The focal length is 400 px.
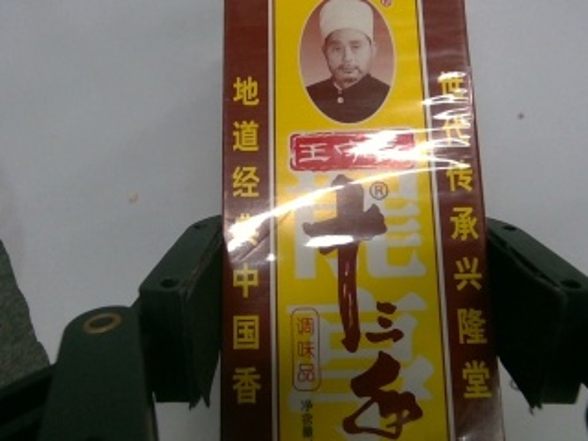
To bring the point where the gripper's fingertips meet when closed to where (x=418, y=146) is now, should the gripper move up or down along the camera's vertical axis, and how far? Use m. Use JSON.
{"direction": "up", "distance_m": 0.021}

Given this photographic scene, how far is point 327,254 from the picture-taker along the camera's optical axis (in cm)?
7.7

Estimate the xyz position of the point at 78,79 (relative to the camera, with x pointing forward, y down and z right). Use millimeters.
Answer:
(124, -43, -66)

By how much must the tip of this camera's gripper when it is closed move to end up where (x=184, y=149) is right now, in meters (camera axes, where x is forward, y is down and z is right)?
(0.005, -0.027, -0.046)

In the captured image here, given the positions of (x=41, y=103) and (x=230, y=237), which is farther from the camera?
(x=41, y=103)

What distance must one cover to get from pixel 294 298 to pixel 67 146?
8.9 centimetres

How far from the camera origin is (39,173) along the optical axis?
0.120 meters

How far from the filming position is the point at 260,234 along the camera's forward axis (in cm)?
7.9

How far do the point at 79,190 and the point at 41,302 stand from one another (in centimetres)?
3.4

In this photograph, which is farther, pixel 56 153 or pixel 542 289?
pixel 56 153

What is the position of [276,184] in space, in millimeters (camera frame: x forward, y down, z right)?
(80, -7, -3)

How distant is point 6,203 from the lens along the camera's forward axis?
0.120 meters

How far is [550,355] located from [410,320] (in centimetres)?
2.3

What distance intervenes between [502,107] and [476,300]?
6.6cm

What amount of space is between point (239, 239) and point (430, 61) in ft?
0.176

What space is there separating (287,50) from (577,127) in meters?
0.087

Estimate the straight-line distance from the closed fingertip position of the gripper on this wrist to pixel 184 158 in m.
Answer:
0.053

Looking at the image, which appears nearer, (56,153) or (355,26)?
(355,26)

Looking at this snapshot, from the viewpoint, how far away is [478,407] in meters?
0.071

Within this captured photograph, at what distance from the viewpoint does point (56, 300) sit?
0.375ft

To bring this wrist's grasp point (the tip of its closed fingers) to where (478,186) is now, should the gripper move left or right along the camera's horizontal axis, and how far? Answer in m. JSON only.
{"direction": "right", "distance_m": 0.022}

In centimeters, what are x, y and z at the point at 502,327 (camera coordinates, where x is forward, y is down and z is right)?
(7.4, 2.1, 4.0)

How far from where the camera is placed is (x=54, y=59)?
4.92 inches

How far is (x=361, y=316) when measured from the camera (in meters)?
0.075

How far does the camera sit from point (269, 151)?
8.1 centimetres
